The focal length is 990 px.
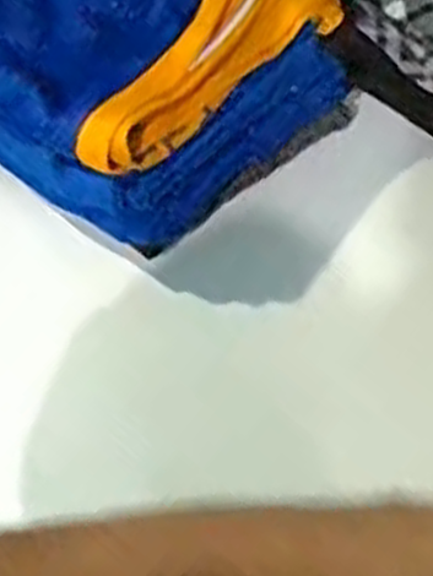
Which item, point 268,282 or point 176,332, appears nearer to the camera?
point 176,332

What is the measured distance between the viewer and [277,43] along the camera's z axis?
27.92 inches

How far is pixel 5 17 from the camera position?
71.1cm

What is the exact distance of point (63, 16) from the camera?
70.0cm

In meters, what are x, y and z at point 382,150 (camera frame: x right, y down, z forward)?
(0.140, -0.116, 0.834)

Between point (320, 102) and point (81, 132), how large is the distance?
0.20 m

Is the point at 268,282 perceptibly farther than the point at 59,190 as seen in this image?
Yes

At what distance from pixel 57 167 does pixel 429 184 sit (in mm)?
289

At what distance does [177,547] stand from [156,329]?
1.270ft

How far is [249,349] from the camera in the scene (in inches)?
28.85

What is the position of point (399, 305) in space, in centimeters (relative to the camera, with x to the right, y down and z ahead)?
(14.4, 1.4, 76.9)

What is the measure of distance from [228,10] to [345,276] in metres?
0.21

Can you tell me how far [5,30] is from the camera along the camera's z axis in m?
0.71

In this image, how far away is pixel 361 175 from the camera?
82.9 cm

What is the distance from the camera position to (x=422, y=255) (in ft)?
2.54

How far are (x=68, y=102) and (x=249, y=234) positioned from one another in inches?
7.21

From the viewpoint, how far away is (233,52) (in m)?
0.70

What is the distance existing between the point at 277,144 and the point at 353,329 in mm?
155

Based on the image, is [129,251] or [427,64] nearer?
[129,251]

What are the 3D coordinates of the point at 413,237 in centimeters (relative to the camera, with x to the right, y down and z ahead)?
(15.6, -4.0, 77.5)

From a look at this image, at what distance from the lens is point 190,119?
27.04 inches
